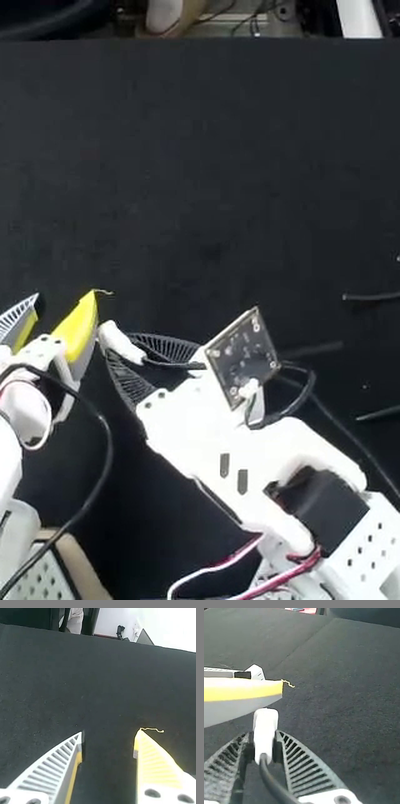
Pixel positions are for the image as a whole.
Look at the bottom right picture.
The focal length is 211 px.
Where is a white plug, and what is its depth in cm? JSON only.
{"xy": [264, 728], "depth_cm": 12.8}
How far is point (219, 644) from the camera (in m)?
0.475
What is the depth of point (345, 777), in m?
0.223
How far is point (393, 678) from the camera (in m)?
0.313
